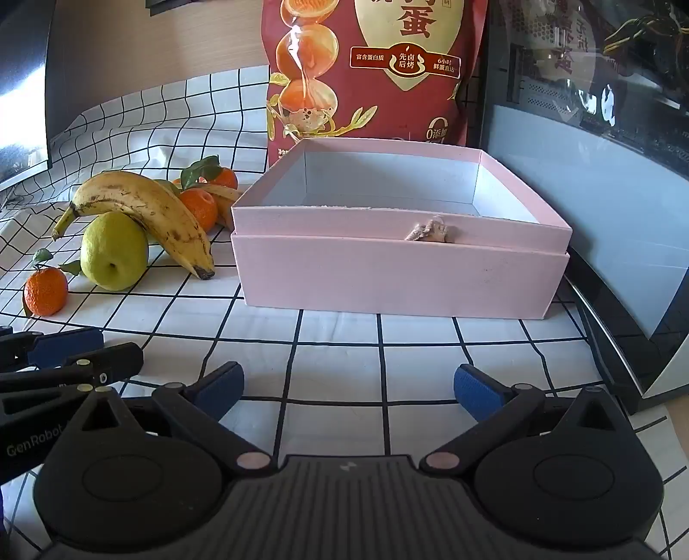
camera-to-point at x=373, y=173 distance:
13 inches
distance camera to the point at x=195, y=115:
16 inches
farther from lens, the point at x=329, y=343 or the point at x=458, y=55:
the point at x=458, y=55
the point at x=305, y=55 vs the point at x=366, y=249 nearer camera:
the point at x=366, y=249
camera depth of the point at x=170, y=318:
7 inches
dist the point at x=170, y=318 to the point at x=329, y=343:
4 inches
